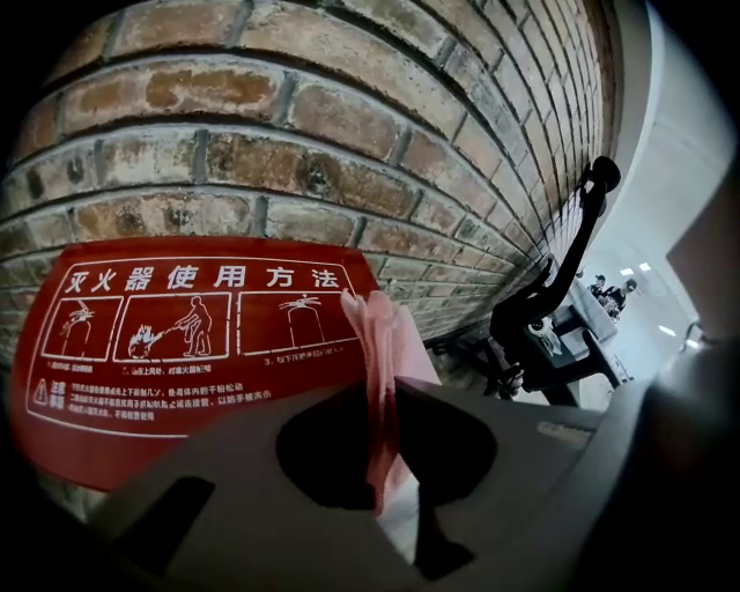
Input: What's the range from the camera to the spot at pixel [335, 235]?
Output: It's roughly 21.2 cm from the lens.
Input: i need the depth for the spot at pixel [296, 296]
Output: About 12.8 cm from the camera.
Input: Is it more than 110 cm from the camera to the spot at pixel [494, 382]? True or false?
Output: False.
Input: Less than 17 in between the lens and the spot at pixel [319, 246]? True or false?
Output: True.
